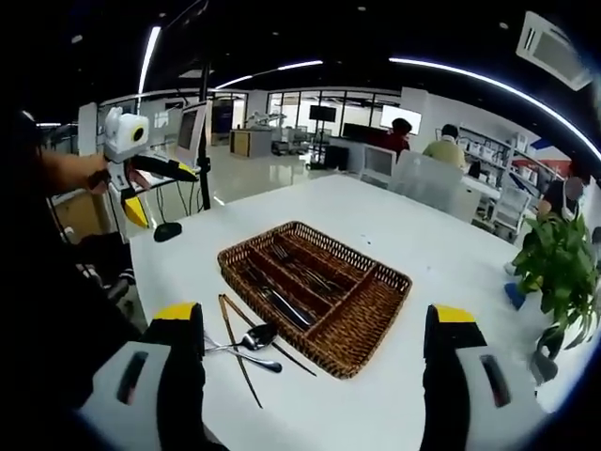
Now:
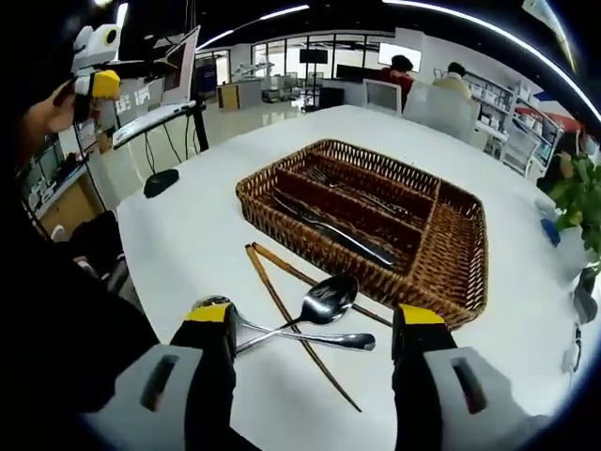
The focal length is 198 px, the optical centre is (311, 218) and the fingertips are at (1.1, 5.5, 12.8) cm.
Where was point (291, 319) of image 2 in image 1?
[235, 343]
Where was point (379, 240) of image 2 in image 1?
[307, 307]
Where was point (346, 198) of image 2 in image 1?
[287, 276]
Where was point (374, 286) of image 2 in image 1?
[287, 334]
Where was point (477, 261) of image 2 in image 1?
[384, 332]
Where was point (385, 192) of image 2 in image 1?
[325, 271]
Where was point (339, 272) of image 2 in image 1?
[269, 322]
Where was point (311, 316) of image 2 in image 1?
[247, 344]
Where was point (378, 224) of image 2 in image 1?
[307, 296]
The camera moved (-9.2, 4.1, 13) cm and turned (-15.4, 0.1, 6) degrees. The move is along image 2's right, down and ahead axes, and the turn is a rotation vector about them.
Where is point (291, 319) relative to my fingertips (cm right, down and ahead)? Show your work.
Same point in image 1: (235, 343)
Lens distortion: too large to triangulate
Estimated depth ~ 19.4 cm
Right of the camera ~ -2.2 cm
Down from the camera ~ 11.0 cm
From the fingertips = (right, down, depth) - fingertips = (-2.2, 11.0, 19.4) - (1.1, 5.5, 12.8) = (-3.3, 5.5, 6.6) cm
Would closing now pinch that exact spot? no
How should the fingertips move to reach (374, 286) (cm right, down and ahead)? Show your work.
Same point in image 1: (287, 334)
Lens distortion: too large to triangulate
Estimated depth ~ 20.0 cm
Right of the camera ~ 6.8 cm
Down from the camera ~ 7.4 cm
From the fingertips = (right, down, depth) - fingertips = (6.8, 7.4, 20.0) - (1.1, 5.5, 12.8) = (5.7, 1.9, 7.2) cm
Would closing now pinch that exact spot? no
